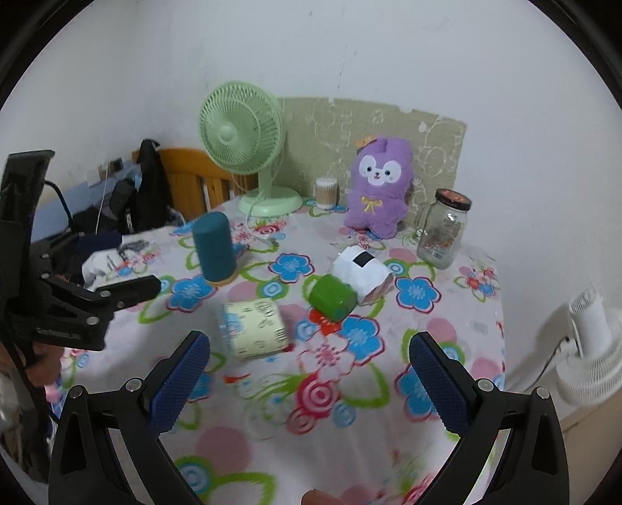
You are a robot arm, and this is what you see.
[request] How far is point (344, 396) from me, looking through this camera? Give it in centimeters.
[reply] Point (344, 396) sits 23 centimeters from the camera.
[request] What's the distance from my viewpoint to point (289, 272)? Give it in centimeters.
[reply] Point (289, 272) is at a depth of 40 centimeters.
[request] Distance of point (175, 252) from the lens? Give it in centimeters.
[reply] Looking through the camera, point (175, 252) is about 44 centimeters away.
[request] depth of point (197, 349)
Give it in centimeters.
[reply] Point (197, 349) lies at roughly 9 centimeters from the camera.
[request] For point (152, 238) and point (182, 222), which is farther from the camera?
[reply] Of point (152, 238) and point (182, 222), the one with the larger depth is point (182, 222).
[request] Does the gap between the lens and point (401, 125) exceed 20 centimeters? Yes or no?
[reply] yes
